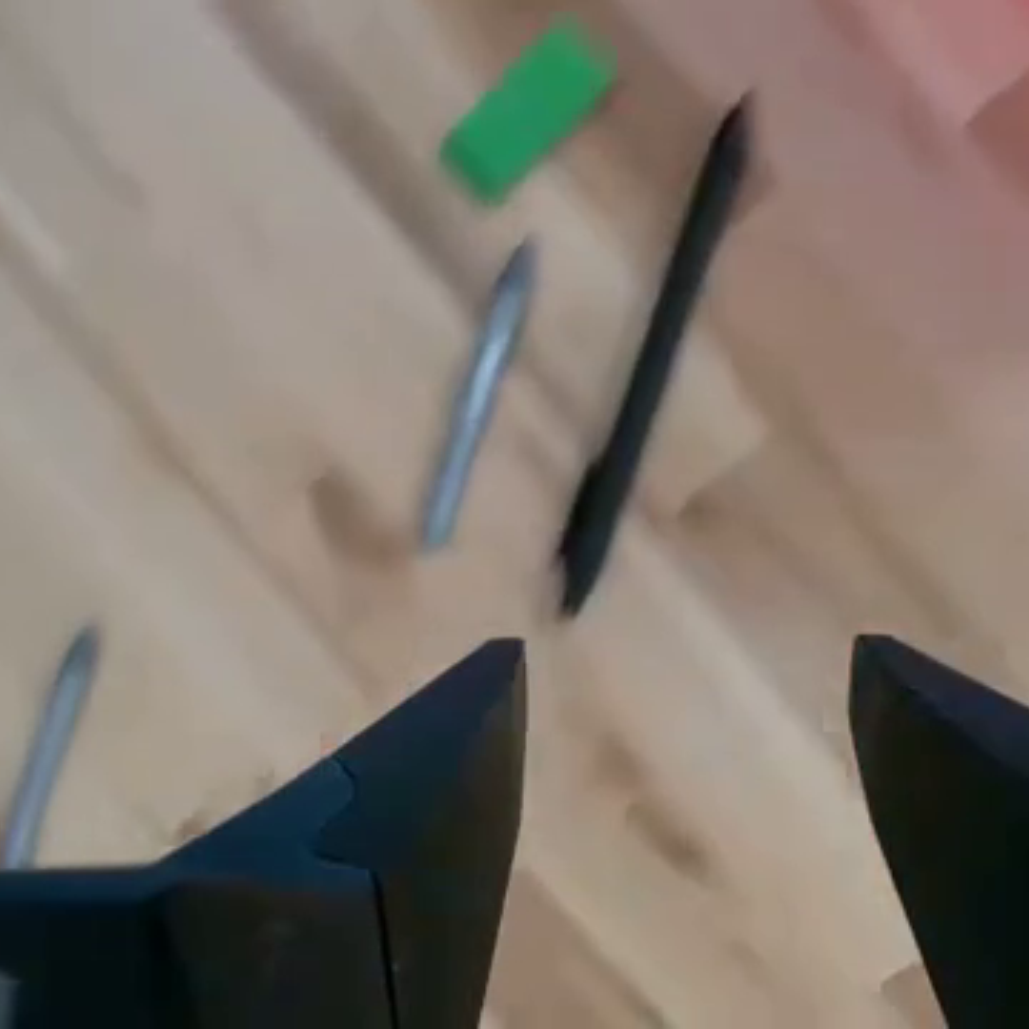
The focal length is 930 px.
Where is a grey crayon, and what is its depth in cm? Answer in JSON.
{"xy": [475, 393], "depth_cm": 25.7}
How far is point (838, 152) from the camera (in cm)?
24.3
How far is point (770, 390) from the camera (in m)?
0.25
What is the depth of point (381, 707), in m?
0.27
